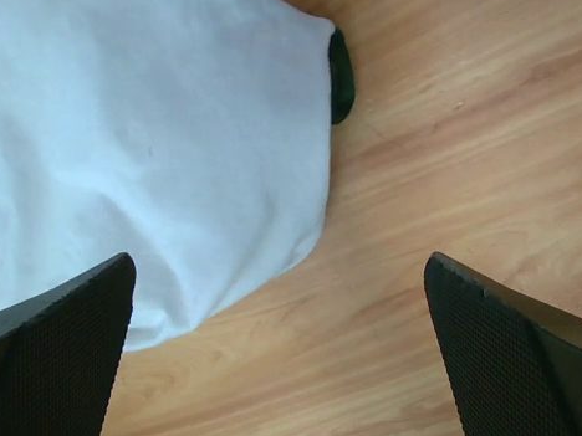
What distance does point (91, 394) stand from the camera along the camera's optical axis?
0.12 m

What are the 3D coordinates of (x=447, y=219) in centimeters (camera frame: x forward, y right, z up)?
(27.6, 8.9, -0.1)

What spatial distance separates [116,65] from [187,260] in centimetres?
10.9

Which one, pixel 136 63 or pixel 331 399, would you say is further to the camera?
pixel 331 399

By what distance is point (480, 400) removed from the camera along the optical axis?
4.41 inches

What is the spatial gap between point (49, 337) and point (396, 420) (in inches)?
12.06

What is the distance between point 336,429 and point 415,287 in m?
0.14

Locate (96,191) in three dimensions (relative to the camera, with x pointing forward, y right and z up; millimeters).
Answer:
(278, -113, 15)

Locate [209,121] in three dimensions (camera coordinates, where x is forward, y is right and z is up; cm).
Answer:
(24.0, -4.1, 4.9)

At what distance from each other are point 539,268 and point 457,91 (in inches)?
4.62

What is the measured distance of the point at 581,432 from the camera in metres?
0.07

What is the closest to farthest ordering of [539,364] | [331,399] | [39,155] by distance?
[539,364]
[39,155]
[331,399]

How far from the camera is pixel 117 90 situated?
240 millimetres

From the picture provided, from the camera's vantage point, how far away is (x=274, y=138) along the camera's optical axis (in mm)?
237

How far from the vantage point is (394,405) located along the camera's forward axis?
13.48 inches

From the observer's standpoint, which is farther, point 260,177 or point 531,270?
point 531,270

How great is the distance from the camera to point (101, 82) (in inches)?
9.41

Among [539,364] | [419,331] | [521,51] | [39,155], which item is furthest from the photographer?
[419,331]

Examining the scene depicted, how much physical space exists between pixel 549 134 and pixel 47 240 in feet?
0.97

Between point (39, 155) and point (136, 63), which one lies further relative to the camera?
point (39, 155)

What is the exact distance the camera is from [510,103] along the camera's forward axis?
243mm

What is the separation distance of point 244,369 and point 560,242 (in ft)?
0.72

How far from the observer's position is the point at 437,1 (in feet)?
0.74
